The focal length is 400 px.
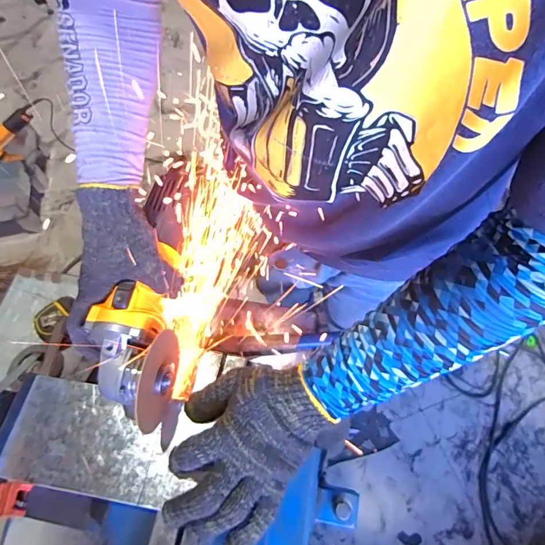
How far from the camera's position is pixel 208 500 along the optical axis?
1.104ft

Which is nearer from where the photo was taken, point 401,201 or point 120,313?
point 401,201

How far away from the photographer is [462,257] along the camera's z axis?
0.946 ft

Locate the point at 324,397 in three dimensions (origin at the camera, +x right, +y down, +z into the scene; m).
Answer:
(0.047, 0.112, 0.358)

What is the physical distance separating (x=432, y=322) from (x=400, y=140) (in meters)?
0.131

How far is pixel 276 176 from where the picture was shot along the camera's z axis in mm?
339

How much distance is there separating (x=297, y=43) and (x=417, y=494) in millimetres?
1121

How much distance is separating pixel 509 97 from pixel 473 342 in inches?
6.49

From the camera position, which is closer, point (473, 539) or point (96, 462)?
point (96, 462)

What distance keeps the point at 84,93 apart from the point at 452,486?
117.8cm

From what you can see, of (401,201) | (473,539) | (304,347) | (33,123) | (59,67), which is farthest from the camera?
(59,67)

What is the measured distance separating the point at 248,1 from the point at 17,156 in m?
1.696

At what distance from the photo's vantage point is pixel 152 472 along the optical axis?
38.5 cm

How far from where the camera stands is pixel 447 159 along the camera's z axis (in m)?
0.232

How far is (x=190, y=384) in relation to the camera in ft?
1.433

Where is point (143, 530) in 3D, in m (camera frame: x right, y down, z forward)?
(-0.119, 0.239, 0.369)

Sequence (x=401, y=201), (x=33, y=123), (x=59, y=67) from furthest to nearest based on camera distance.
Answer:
1. (x=59, y=67)
2. (x=33, y=123)
3. (x=401, y=201)

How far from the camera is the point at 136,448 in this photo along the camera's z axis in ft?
1.299

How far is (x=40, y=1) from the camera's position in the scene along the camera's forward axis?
2191 millimetres

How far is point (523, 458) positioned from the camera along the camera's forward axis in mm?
1071

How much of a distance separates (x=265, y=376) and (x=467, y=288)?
205 millimetres

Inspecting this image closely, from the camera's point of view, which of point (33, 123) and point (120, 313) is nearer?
point (120, 313)

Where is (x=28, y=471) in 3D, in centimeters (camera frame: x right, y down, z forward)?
(-23.6, 19.3, 38.8)
